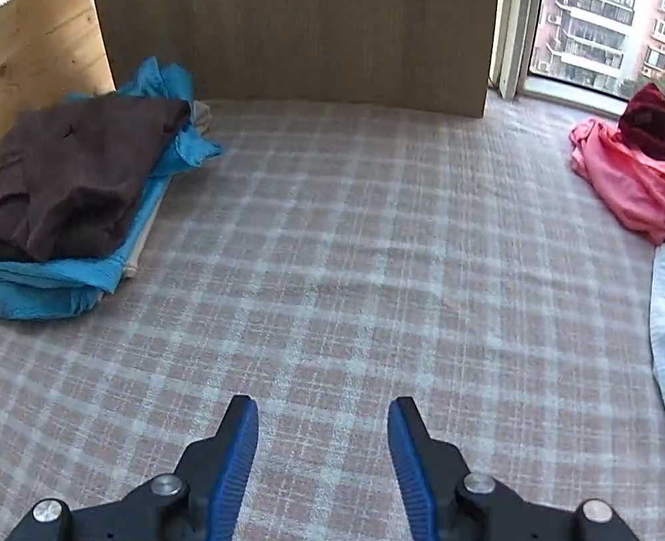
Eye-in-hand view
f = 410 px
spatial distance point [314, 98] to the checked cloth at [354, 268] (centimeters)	27
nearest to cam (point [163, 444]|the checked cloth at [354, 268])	point [163, 444]
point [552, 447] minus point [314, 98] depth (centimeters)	-26
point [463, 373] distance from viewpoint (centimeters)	24
